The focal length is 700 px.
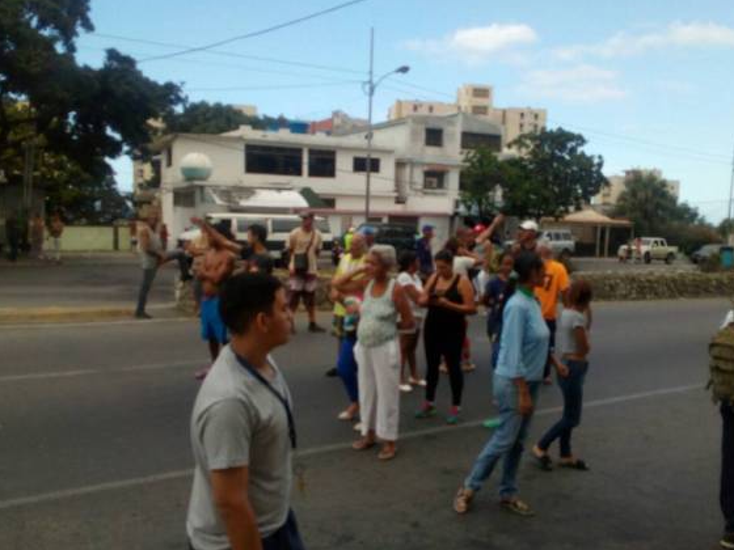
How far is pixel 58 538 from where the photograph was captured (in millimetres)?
4041

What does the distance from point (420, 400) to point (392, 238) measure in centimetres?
2618

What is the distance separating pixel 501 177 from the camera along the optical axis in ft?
139

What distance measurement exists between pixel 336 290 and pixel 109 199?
182 ft

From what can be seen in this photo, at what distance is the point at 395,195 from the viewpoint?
146 feet

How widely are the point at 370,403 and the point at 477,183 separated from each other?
3823 centimetres

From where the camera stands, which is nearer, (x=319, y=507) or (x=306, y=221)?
(x=319, y=507)

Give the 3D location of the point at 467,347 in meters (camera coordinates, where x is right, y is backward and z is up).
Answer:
(1.35, -9.41, -0.98)

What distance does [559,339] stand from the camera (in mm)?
5502

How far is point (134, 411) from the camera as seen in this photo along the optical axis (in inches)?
258

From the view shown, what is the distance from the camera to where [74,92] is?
2454 cm

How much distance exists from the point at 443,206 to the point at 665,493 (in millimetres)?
41970

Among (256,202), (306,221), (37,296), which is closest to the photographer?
(306,221)

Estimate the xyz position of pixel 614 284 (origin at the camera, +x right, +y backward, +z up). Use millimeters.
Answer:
(6653, -18749, -264)

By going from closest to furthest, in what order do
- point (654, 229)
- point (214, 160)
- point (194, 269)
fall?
point (194, 269), point (214, 160), point (654, 229)

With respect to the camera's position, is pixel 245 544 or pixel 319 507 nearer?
pixel 245 544

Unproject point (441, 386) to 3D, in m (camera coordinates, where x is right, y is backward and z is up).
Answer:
(0.86, -8.10, -1.30)

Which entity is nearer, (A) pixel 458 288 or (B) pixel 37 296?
(A) pixel 458 288

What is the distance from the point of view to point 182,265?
13520 mm

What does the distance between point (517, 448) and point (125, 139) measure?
25.9m

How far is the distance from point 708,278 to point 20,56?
22483 millimetres

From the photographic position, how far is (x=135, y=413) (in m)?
6.52

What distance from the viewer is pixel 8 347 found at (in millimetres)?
9108
